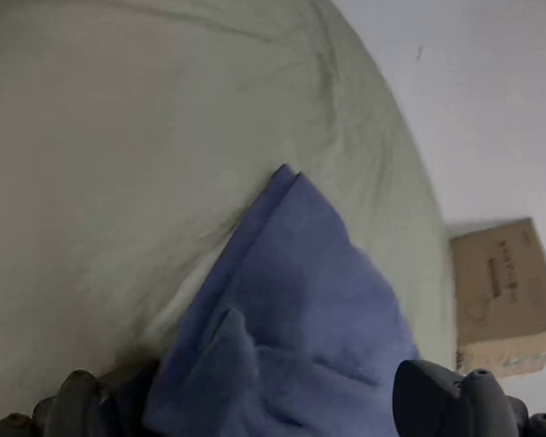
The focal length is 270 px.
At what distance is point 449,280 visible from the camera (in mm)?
872

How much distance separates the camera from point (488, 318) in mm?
814

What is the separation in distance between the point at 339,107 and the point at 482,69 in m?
0.852

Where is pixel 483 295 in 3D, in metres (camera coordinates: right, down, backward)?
(0.922, 0.314, -0.897)

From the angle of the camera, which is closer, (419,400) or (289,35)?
(419,400)

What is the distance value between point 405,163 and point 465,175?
0.663 meters

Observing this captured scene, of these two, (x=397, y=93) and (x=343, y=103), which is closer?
(x=343, y=103)

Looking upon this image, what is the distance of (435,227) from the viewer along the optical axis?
756 millimetres

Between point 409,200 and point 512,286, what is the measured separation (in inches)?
35.56

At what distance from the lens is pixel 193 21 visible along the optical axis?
0.465ft

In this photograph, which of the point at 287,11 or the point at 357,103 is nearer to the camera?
the point at 287,11

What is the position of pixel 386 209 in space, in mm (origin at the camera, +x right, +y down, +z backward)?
(146, -13, -327)

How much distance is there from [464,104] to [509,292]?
797 millimetres

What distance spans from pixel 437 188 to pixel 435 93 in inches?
16.99

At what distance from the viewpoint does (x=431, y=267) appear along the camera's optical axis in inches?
21.12

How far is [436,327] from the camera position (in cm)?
47.5

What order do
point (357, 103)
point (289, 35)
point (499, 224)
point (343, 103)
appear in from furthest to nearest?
point (499, 224)
point (357, 103)
point (343, 103)
point (289, 35)

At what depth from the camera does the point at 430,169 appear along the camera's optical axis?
1.004m

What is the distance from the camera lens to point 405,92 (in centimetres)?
84.7

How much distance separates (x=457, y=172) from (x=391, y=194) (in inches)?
34.10

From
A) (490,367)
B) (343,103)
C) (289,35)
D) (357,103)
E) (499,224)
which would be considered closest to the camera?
(289,35)

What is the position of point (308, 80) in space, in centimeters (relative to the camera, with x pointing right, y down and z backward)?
(3.4, -13.9, -24.6)

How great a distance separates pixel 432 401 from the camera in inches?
2.39
